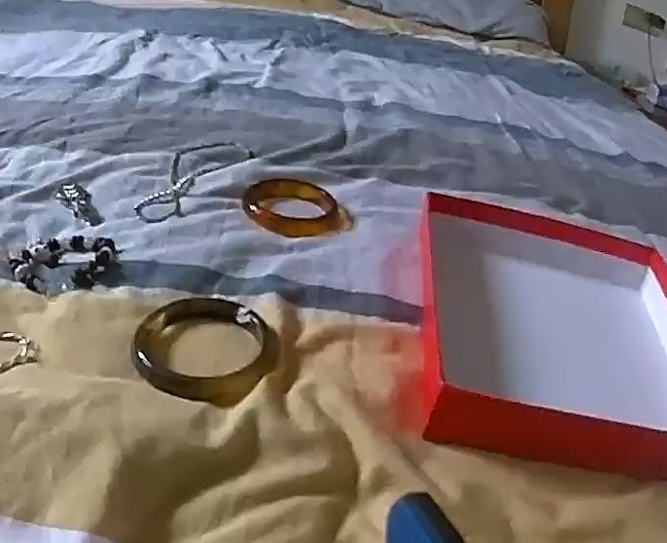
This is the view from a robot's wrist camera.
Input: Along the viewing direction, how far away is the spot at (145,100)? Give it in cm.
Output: Approximately 64.4 cm
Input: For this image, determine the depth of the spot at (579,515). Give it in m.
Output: Approximately 0.263 m
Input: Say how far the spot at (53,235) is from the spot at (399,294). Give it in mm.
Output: Approximately 244 mm
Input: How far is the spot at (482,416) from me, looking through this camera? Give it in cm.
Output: Approximately 27.9 cm
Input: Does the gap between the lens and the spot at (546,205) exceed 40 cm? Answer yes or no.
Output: Yes
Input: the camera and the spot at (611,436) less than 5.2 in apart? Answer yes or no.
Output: No
